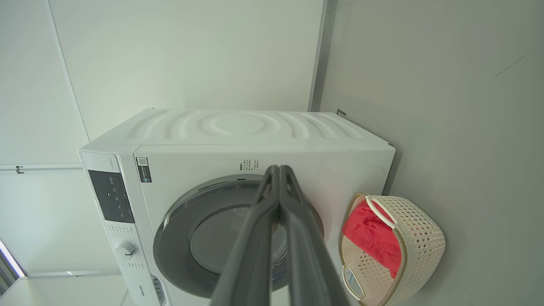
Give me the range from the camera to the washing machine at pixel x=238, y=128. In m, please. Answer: That's 0.623 m.
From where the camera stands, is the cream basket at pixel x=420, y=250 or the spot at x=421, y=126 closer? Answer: The cream basket at pixel x=420, y=250, by the look of it.
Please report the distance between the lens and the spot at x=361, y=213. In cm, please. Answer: I'd say 55.0 cm.
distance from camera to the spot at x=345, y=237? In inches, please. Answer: The depth is 24.8 in.
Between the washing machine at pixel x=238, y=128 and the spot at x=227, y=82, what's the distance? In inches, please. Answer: Best guess: 18.0 in.
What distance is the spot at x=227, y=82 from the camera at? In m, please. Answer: Roughly 0.967 m.
